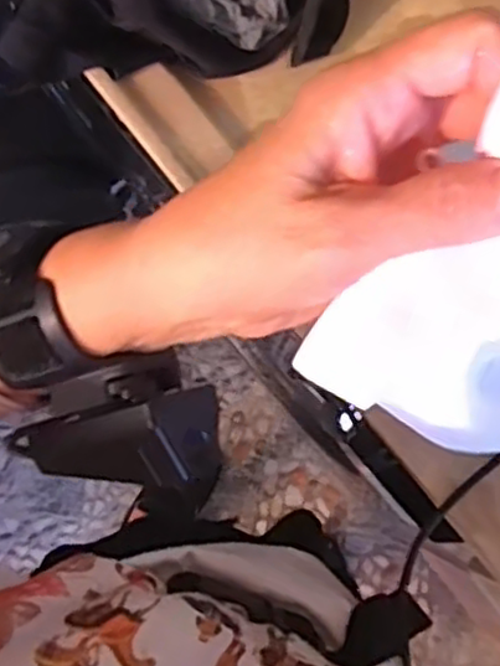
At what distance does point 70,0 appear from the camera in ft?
1.651

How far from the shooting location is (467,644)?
1.329 m

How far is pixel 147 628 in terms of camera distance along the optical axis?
323 mm

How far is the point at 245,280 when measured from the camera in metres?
0.214

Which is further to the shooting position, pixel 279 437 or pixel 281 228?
pixel 279 437

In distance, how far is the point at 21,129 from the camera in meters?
0.986

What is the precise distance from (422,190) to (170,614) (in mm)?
215

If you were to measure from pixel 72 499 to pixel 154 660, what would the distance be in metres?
1.105

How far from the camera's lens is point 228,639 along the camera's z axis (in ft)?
1.112

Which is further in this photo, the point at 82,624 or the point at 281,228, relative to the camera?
the point at 82,624

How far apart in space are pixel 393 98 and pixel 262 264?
57 mm

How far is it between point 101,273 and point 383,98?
0.326 feet

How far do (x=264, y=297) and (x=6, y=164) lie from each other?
0.889 m

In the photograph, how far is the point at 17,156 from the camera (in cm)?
101.3

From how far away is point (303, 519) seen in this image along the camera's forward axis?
1.123 meters

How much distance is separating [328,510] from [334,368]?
1170 millimetres

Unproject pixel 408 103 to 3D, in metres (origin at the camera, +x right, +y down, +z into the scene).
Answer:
(0.044, -0.063, 0.207)

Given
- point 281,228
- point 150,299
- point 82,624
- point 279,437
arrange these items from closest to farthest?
point 281,228, point 150,299, point 82,624, point 279,437

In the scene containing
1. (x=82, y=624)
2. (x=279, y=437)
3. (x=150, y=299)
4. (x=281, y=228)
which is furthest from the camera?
(x=279, y=437)

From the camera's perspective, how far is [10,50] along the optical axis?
1.646 feet

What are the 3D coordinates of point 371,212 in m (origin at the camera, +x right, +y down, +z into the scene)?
(0.032, -0.032, 0.201)

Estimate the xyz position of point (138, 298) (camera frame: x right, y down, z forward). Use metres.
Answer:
(-0.034, -0.011, 0.240)
